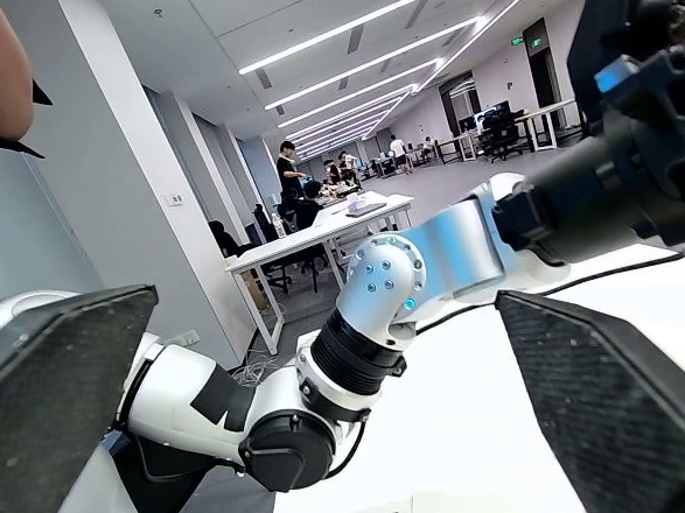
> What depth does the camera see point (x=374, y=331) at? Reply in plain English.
The camera is 23.6 cm from point (x=374, y=331).
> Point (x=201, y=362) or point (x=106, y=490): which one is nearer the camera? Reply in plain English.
The closer one is point (x=106, y=490).
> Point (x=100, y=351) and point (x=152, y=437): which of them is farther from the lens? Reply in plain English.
point (x=152, y=437)
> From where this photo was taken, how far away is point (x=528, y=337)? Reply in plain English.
Looks like 8.5 cm.
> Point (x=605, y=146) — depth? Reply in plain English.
About 15.7 cm.
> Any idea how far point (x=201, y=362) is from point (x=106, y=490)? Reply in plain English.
Close to 10.2 cm.
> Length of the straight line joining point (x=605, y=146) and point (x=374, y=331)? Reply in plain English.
Straight line: 15.4 cm.
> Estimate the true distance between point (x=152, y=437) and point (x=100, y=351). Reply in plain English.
23.7 cm
